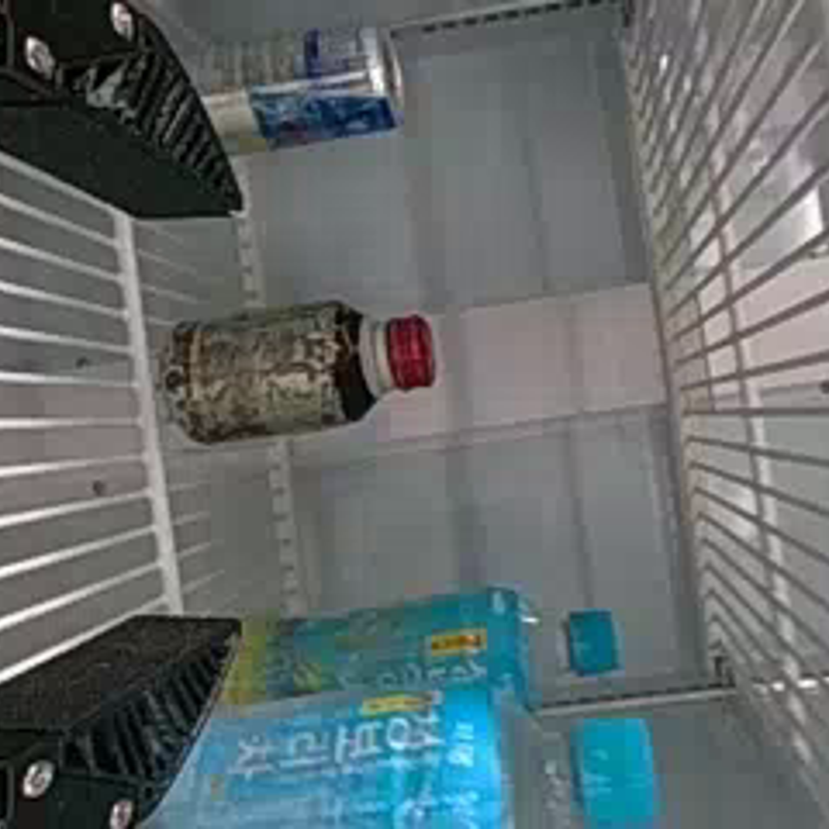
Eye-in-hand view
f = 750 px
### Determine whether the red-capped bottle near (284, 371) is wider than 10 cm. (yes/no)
No

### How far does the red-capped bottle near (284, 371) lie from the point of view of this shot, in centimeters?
35.8 cm from the camera.

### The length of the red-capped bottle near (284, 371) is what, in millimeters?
Estimated 132 mm.

